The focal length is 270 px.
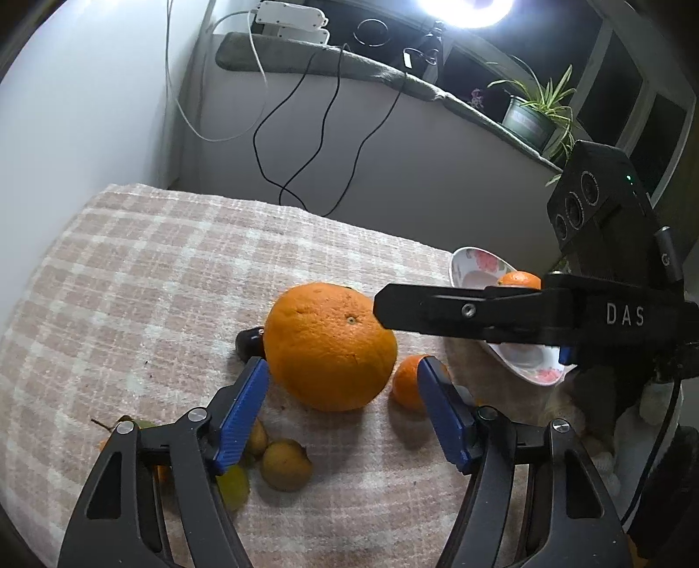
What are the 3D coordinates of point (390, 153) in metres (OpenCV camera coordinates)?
(0.092, -0.276, 0.485)

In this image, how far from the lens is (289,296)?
0.447 ft

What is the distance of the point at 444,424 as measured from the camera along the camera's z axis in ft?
0.25

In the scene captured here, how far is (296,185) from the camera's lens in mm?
510

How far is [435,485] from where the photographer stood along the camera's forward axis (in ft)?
0.43

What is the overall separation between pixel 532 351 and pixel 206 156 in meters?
0.63

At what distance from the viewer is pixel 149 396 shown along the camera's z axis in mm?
114

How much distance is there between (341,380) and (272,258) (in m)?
0.13

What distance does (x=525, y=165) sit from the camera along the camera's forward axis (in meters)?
0.49

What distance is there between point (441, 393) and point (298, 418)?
0.300 ft

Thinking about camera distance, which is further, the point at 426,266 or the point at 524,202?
the point at 524,202

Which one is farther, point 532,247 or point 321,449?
point 532,247

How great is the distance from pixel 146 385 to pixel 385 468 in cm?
15.0

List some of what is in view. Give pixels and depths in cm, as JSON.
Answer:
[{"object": "big orange", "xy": [330, 345], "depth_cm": 11.9}, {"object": "plate", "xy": [470, 267], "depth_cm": 27.4}, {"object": "checked cloth", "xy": [153, 271], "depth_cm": 16.6}, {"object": "potted plant", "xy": [531, 118], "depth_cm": 44.6}]

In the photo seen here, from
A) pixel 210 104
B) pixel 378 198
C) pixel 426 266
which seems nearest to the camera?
pixel 426 266

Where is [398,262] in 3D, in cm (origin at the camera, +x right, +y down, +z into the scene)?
(5.6, -2.9, 27.3)

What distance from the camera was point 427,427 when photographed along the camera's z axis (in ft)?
0.53

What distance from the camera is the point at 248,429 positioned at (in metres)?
0.08
